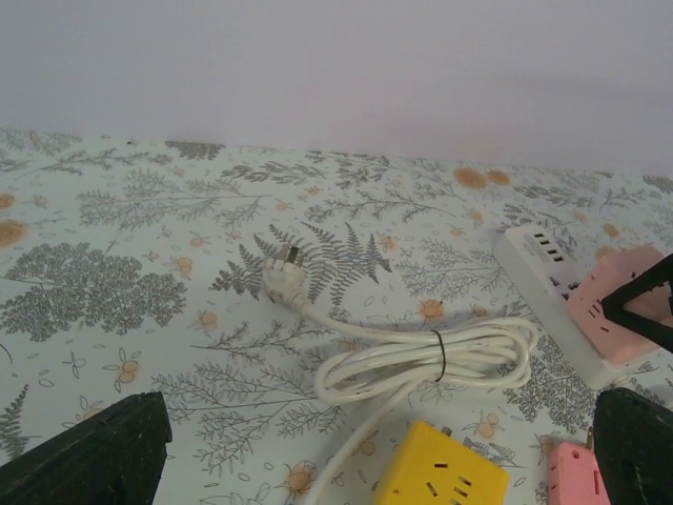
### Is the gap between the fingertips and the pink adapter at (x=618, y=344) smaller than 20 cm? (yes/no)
No

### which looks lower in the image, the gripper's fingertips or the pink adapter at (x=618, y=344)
The gripper's fingertips

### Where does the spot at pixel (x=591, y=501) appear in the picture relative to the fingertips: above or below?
Below

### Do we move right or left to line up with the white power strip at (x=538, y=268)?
right

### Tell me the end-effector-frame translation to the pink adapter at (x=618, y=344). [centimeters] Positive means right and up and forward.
17.9, -13.1, 20.3

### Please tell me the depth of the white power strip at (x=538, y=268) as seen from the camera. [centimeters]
41.2

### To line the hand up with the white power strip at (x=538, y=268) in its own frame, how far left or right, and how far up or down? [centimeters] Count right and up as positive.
14.8, -11.7

